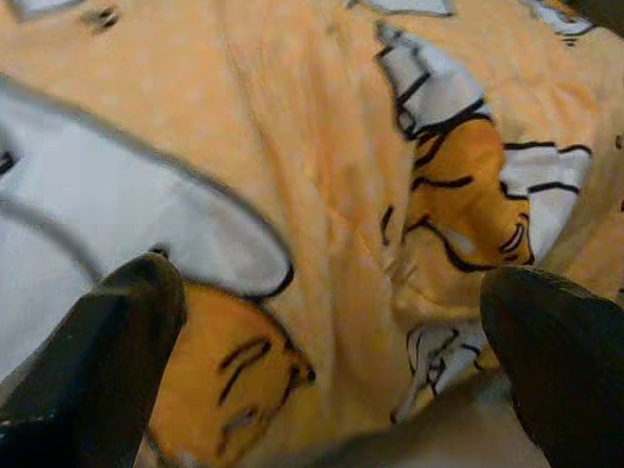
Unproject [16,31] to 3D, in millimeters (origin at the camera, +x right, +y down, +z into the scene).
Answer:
(-201, -137, 308)

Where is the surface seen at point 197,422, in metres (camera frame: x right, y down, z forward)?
(-0.070, 0.116, 0.280)

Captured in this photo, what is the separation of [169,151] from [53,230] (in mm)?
79

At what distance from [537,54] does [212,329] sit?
1.450 ft

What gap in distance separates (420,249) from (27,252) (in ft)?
0.85

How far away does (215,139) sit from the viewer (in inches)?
11.38

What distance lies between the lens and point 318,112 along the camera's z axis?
0.32 metres

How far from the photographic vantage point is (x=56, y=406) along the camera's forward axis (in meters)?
0.06

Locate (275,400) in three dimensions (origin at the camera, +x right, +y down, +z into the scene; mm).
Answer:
(-24, 109, 304)

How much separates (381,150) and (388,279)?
3.59 inches

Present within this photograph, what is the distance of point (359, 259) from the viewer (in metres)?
0.32

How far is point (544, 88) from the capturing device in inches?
17.63

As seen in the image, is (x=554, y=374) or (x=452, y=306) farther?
(x=452, y=306)

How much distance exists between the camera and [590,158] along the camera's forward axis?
418mm

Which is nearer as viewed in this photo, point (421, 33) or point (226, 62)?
point (226, 62)

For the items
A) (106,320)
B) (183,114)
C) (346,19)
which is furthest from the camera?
(346,19)

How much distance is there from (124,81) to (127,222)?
0.10m

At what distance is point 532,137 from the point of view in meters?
0.40

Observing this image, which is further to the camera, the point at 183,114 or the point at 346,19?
the point at 346,19

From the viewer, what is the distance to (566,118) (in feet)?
1.42

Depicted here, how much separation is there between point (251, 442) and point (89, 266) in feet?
0.52

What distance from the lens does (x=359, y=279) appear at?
1.047 ft

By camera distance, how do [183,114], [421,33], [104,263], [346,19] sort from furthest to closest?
[421,33]
[346,19]
[183,114]
[104,263]
